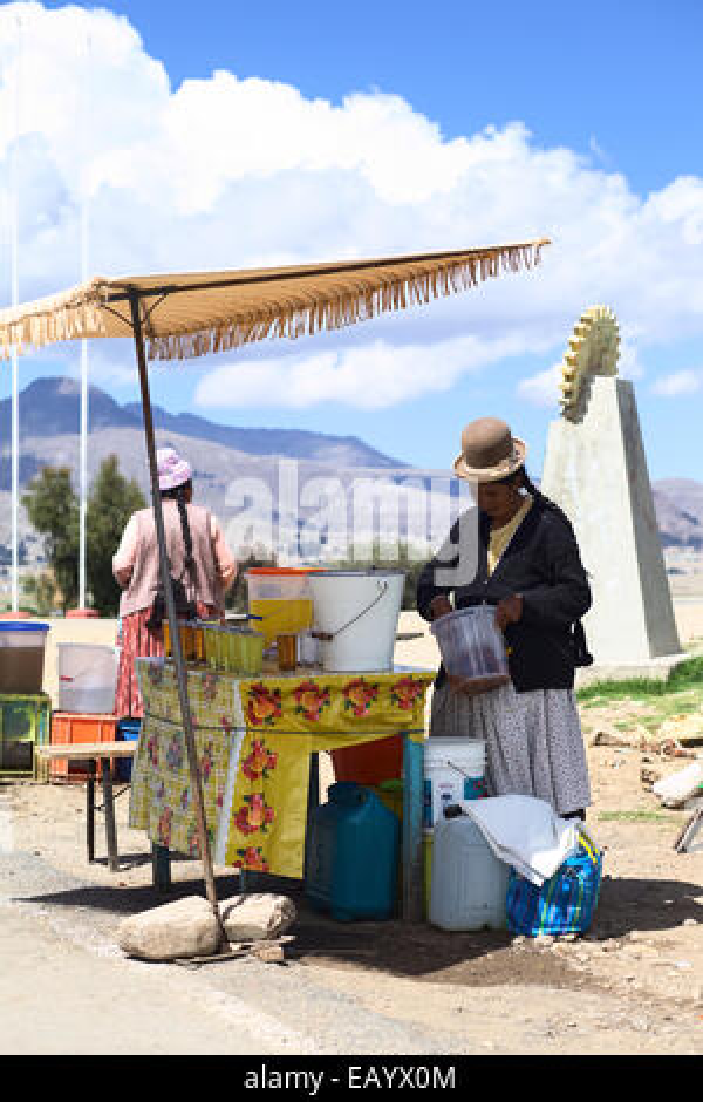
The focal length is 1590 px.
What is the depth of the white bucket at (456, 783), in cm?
609.8
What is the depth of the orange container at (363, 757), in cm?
659.8
